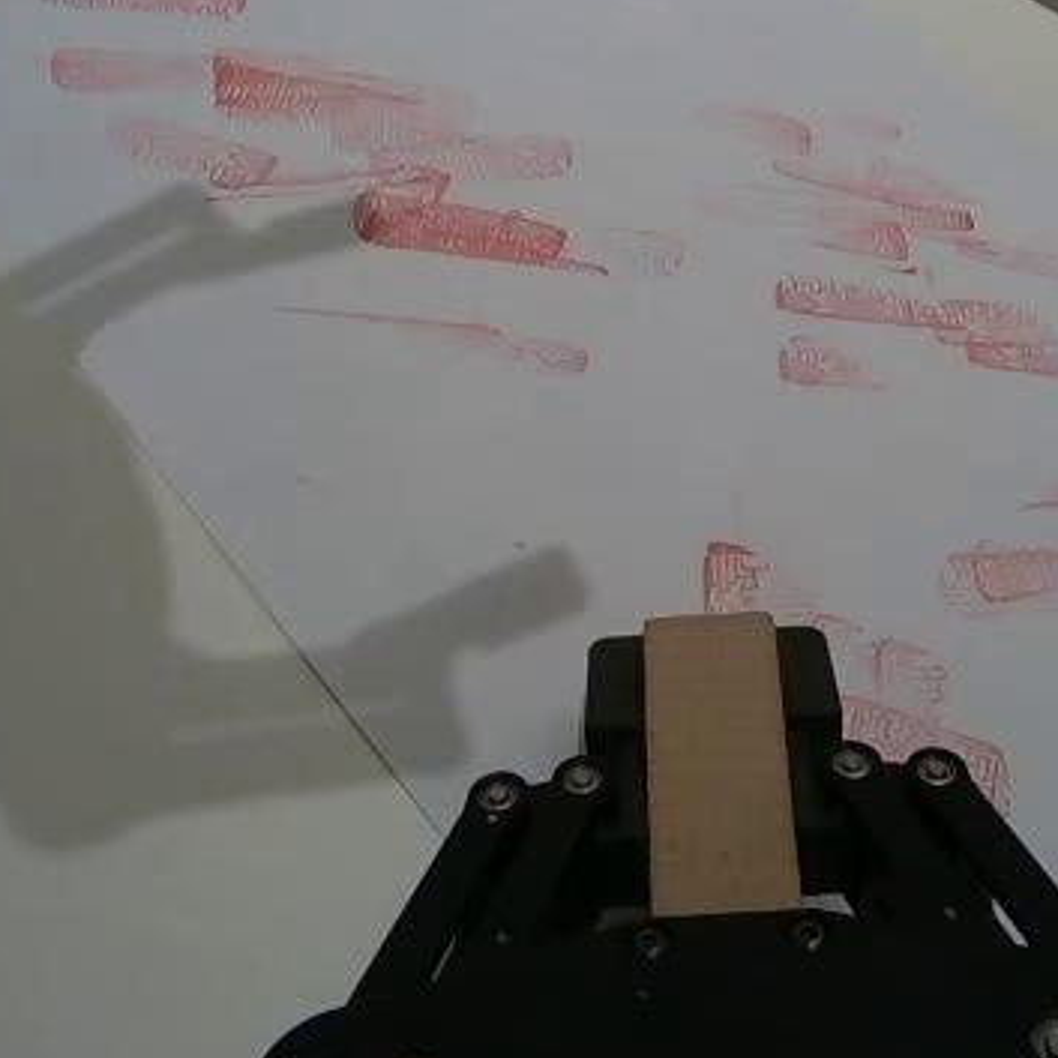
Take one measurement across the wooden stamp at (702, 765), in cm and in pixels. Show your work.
Actual size ≈ 1.7 cm
Endpoints: (645, 770), (785, 758)
Size in the image = √((785 − 645)² + (770 − 758)²) = 141 px
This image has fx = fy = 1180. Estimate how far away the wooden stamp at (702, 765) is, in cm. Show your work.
Distance from the camera = focal length × actual size ÷ size in the image = 1180 × 1.7 ÷ 141 = 14.2 cm
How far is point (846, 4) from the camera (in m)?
0.27
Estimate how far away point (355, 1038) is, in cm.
10.1
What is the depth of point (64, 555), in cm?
17.3
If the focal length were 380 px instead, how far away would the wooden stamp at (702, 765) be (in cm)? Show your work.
Distance from the camera = focal length × actual size ÷ size in the image = 380 × 1.7 ÷ 141 = 4.6 cm
